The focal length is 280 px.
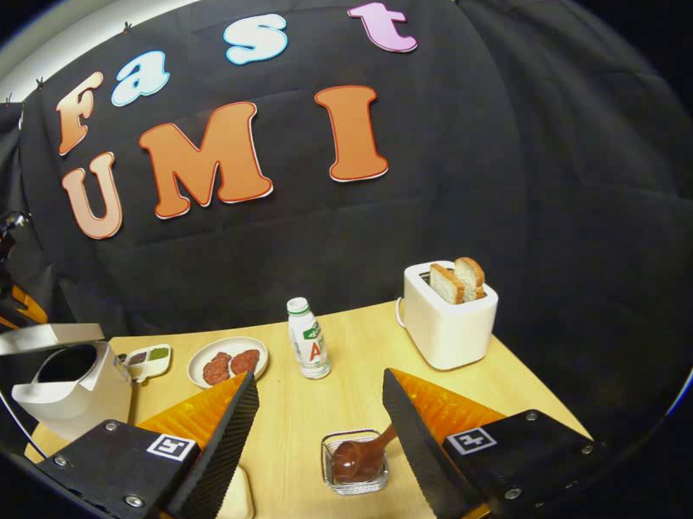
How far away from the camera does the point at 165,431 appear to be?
68mm

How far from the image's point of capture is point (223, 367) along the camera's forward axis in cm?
50.0

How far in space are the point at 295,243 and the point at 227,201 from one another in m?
0.22

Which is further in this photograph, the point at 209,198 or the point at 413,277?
the point at 209,198

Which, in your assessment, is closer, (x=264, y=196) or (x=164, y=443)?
(x=164, y=443)

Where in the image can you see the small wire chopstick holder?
[356,490]

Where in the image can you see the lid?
[50, 338]

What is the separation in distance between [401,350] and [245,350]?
341 millimetres

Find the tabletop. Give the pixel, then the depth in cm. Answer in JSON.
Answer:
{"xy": [312, 402], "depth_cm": 41.2}

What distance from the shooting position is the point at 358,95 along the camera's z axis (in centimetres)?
59.8

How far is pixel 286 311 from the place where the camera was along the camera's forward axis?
0.77 metres

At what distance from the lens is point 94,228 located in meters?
0.58

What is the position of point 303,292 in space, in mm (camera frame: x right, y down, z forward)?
(-118, 103, 756)

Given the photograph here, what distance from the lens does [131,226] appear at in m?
0.61

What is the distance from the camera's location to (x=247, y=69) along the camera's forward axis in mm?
529

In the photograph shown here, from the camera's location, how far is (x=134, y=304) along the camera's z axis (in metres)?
0.69

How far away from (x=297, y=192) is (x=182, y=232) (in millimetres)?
339

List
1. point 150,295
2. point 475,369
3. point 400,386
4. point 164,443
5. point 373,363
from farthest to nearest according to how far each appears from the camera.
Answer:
1. point 150,295
2. point 373,363
3. point 475,369
4. point 400,386
5. point 164,443

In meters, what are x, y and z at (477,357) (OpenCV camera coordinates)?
(0.237, 0.194, 0.424)

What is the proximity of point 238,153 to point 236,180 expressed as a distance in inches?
3.17
